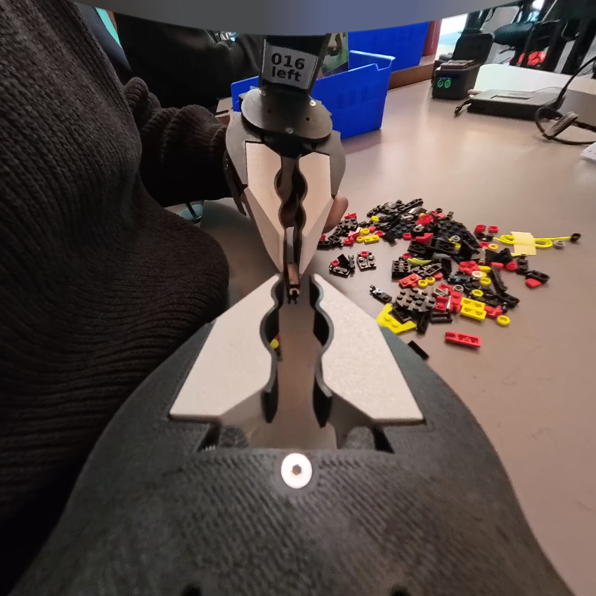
**By how much does the camera's distance to the spot at column 325, row 117 exceed its distance to the spot at column 254, row 412? Measure in centimeters. Round it.**
approximately 14 cm

**How far off is the red plate located at column 462, row 339 from whoever took this picture? Measure in centimeters. Round it.**
approximately 19 cm

**Which is nearest the camera out of the spot at column 155, row 263 and the spot at column 492, row 159?**
the spot at column 155, row 263

**Estimate the camera's range to the spot at column 18, row 220. Measure in centimeters. Round it.**
approximately 11 cm

**Is the spot at column 389, row 117 at a shallower depth than the spot at column 268, row 384?**
nope

**How far are the red plate located at column 462, row 339 and the spot at column 325, row 117 from each other? Measure in centimeters. Round it.**
approximately 21 cm

